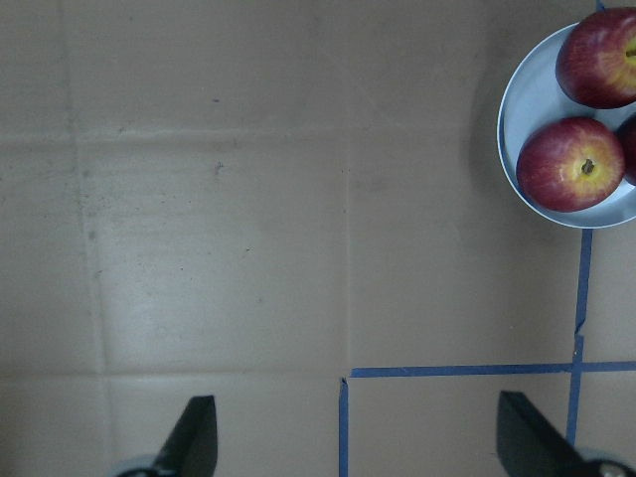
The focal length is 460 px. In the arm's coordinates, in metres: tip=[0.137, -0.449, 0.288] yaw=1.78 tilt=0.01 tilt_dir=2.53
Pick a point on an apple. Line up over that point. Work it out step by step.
Apple: at (570, 164)
Spot straight below the gripper: (332, 271)
Error right in the picture ≈ 0.189 m
Error up in the picture ≈ 0.094 m
Picture right, in the arm's axes = (cos(yaw), sin(yaw)) = (cos(1.78), sin(1.78)) = (-0.208, 0.978)
Picture up, in the arm's axes = (-sin(yaw), cos(yaw)) = (-0.978, -0.208)
Move = error right × picture right + error up × picture up = 0.189 × (-0.208, 0.978) + 0.094 × (-0.978, -0.208) = (-0.131, 0.165) m
Target = tip + move = (0.137, -0.449) + (-0.131, 0.165) = (0.006, -0.284) m
Length of the move = √((-0.131)² + 0.165²) = 0.211 m
Lined up already (within 0.02 m)? 0.211 ≥ 0.02, so no
